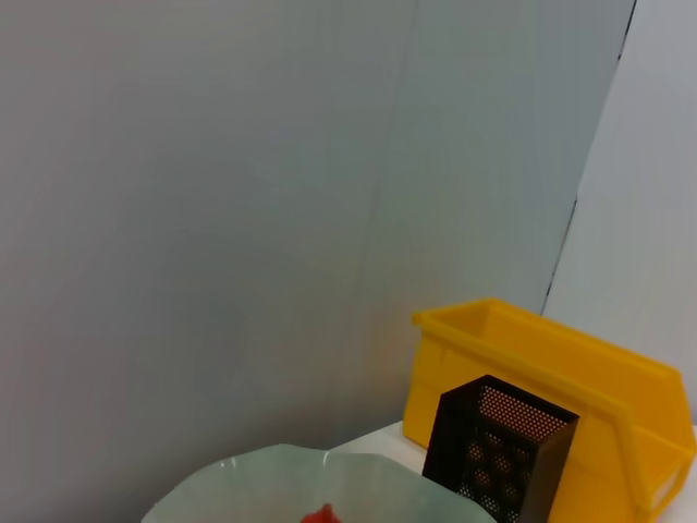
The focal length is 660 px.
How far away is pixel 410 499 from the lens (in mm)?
431

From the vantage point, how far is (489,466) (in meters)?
0.421

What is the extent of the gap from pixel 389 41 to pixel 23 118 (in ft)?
0.918

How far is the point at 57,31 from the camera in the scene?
343 mm

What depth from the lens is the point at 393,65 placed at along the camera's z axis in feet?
1.728

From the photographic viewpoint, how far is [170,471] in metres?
0.493

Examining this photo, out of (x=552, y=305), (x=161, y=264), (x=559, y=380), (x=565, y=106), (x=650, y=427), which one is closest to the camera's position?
(x=161, y=264)

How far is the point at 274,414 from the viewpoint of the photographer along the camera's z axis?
1.824ft

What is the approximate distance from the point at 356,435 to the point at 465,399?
0.676ft

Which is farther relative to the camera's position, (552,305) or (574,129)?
(552,305)

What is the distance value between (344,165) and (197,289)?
0.153 metres

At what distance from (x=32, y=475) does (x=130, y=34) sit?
0.272 meters

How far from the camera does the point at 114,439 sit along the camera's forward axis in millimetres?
449

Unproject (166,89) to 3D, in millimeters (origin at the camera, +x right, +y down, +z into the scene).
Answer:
(-103, -103, 395)

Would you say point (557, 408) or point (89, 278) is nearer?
point (89, 278)

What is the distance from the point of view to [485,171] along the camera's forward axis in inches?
26.41

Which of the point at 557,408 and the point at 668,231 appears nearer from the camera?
the point at 557,408

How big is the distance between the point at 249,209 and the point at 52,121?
5.81 inches

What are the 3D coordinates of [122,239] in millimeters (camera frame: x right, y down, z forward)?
(-133, -15, 406)

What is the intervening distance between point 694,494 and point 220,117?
53.5cm

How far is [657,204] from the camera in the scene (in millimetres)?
802

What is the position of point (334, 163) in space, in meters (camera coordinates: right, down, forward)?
(-0.004, -0.078, 0.513)

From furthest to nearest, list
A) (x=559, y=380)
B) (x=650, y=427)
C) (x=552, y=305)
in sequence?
(x=552, y=305) → (x=650, y=427) → (x=559, y=380)
